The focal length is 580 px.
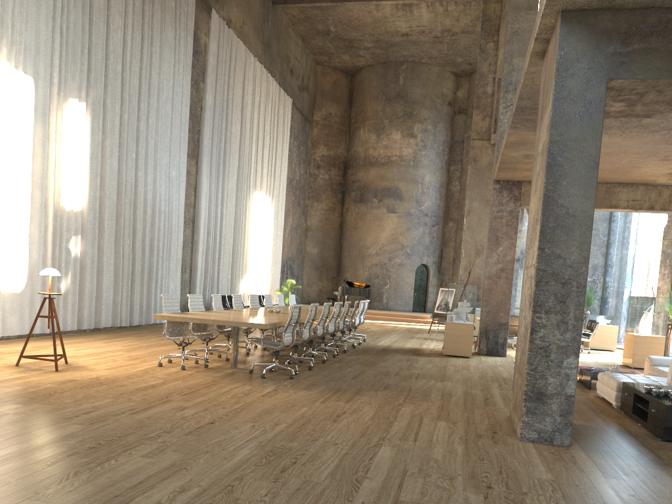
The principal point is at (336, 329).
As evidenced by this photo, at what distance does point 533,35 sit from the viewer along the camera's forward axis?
575cm

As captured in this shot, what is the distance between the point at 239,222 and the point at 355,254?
9.26 meters

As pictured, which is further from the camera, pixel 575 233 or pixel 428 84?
pixel 428 84

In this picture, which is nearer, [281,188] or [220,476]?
[220,476]

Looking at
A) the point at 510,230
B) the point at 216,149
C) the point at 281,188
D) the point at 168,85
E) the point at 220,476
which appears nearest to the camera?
the point at 220,476

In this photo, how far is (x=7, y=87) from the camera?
30.0 ft

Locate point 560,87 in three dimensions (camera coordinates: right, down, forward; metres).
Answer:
(1.98, -2.14, 5.10)

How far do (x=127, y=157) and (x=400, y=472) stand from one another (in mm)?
10897

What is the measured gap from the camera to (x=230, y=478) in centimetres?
379

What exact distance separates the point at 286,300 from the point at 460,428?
1725 cm

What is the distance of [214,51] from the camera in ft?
53.2

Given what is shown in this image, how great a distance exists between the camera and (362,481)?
392 centimetres

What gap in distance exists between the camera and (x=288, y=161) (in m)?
24.1

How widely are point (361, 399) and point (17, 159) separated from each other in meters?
7.18

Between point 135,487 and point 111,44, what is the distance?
435 inches

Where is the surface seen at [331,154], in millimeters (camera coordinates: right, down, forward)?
(-205, -8435, 27729)

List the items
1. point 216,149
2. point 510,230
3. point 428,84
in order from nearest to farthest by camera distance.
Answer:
1. point 510,230
2. point 216,149
3. point 428,84

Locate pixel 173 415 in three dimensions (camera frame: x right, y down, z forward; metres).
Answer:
(-1.52, 0.80, 5.40)

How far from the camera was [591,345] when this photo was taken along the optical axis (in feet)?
54.2

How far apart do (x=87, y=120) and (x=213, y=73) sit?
613 centimetres

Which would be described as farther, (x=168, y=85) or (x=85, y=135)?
(x=168, y=85)

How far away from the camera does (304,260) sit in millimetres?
27682

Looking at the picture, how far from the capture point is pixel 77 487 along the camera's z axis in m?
3.46
